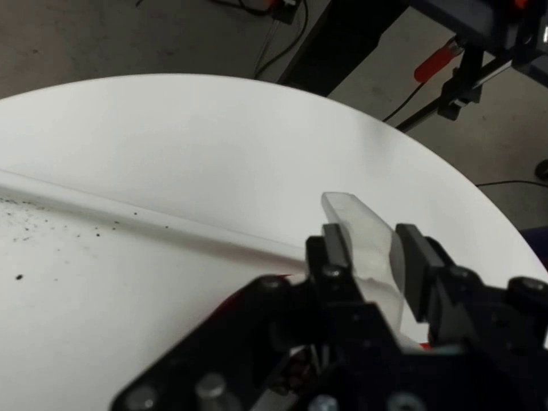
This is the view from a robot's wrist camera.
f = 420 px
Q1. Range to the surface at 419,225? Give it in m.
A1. I'd say 0.439 m.

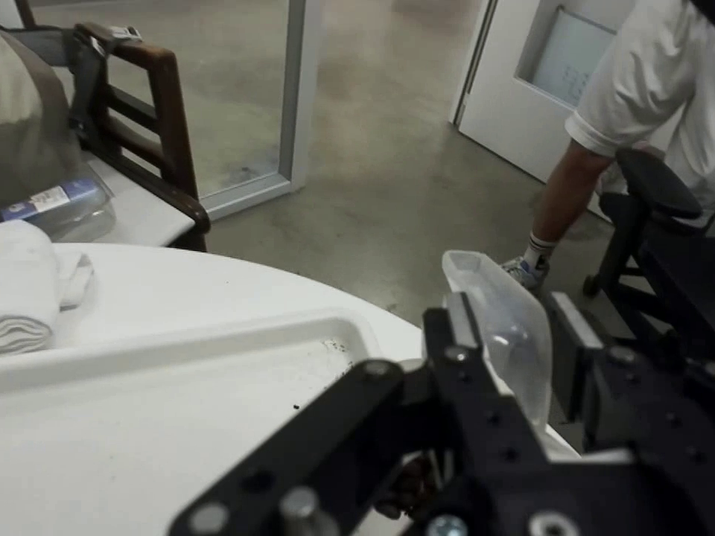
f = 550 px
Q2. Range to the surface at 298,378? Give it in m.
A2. I'd say 0.460 m.

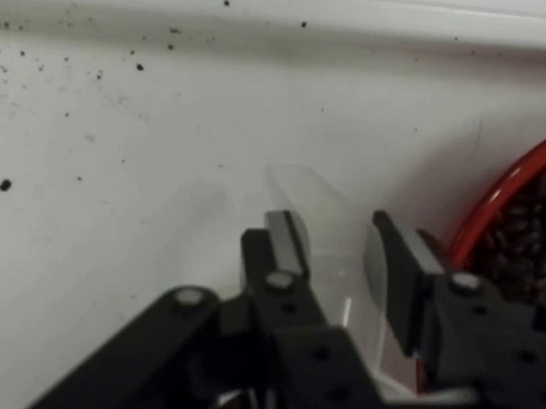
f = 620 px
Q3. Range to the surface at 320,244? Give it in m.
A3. I'd say 0.241 m.

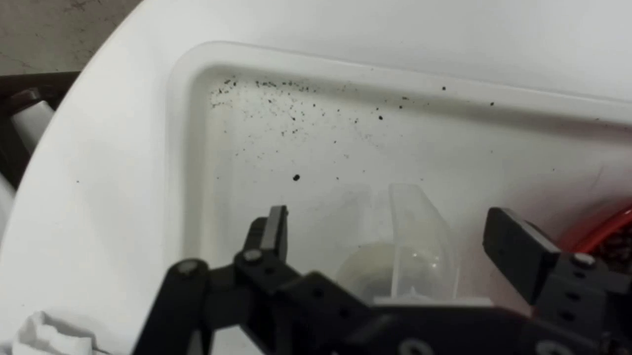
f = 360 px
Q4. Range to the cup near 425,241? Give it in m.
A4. I'd say 0.227 m.

